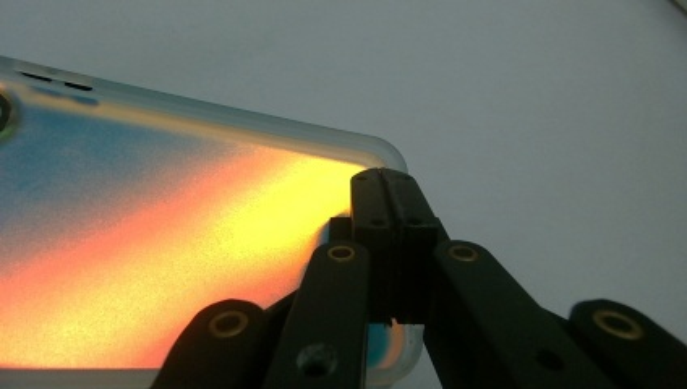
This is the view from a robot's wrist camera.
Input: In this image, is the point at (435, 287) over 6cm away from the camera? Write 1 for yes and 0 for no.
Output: 1
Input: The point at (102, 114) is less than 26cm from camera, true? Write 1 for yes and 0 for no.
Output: 1
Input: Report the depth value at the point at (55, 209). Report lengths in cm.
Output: Roughly 9.0cm.
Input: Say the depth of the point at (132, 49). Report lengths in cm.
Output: Roughly 11.7cm.
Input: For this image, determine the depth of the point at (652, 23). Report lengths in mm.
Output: Roughly 263mm.
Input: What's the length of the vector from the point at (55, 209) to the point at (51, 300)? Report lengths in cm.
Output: Roughly 2.3cm.
